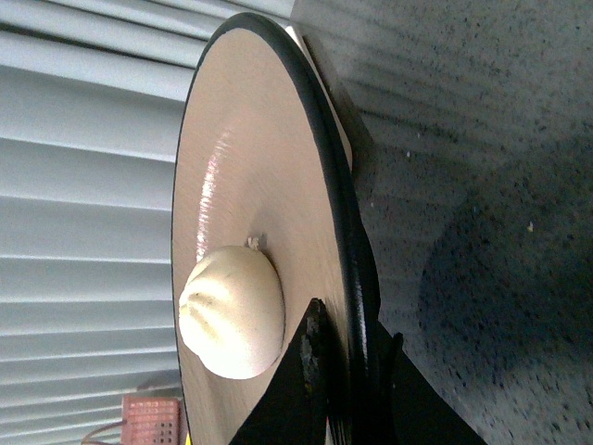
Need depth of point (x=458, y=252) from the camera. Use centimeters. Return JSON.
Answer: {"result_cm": 17.0}
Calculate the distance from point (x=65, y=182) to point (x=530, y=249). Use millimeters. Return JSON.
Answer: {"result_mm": 641}
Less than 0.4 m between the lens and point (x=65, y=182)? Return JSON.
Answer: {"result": false}
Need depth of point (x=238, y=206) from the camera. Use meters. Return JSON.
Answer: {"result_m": 0.197}
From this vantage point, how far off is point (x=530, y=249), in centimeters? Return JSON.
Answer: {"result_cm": 13.6}
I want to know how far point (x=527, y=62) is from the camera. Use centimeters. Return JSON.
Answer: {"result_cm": 14.6}
